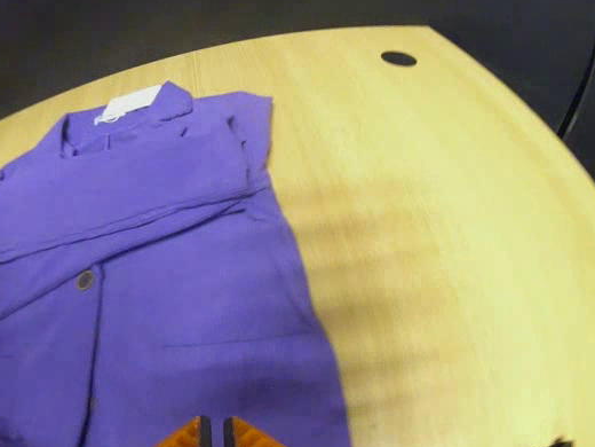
From the camera's viewpoint, the farther of the surface at [23, 409] and the surface at [33, 246] is the surface at [33, 246].
Relative to the camera, the surface at [238, 63] is deeper than the surface at [437, 389] by 283 mm.
From the lens, the surface at [404, 34] is about 561 mm away.
Going straight from the surface at [319, 38] to the surface at [437, 389] covers 585 mm.
